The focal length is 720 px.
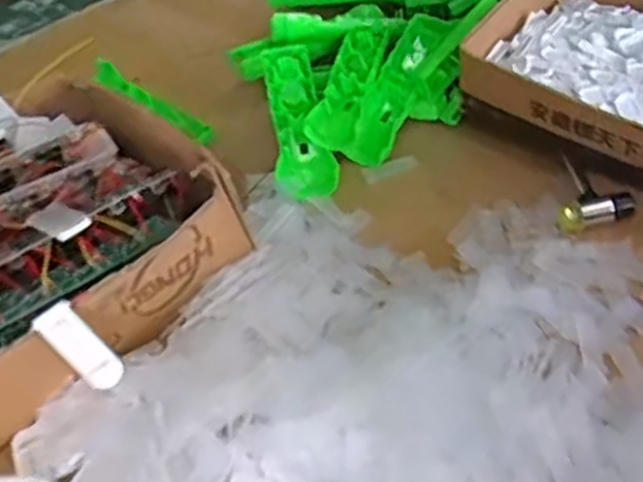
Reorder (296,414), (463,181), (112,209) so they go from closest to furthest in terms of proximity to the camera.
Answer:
(296,414) → (112,209) → (463,181)

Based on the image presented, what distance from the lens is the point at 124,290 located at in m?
0.53

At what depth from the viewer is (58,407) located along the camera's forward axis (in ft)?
1.79

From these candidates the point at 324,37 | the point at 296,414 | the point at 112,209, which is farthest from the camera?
the point at 324,37

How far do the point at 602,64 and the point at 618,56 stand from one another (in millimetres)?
22

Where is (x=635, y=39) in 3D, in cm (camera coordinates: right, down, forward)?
(29.7, -19.4, 65.1)

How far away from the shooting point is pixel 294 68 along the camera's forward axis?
2.383 feet

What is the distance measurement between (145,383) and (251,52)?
39.2 centimetres

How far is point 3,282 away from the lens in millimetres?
525

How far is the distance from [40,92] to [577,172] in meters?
0.46

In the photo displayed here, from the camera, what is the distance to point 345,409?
0.44 metres

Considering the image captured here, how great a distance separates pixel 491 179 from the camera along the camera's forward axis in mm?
642

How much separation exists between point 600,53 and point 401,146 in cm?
20.5

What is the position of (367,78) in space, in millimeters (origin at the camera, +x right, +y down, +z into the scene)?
(50, -149, 699)

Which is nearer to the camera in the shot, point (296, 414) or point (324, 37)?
point (296, 414)

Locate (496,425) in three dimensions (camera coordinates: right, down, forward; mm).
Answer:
(107, 114, 426)

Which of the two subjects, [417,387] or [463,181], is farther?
[463,181]

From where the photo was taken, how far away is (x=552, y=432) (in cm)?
42.1

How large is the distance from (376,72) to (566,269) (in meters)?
0.28

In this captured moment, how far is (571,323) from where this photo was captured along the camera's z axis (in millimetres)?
498

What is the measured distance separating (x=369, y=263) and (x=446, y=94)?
8.12 inches

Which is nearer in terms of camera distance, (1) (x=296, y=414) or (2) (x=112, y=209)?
(1) (x=296, y=414)

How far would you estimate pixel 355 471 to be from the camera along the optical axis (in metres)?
0.41
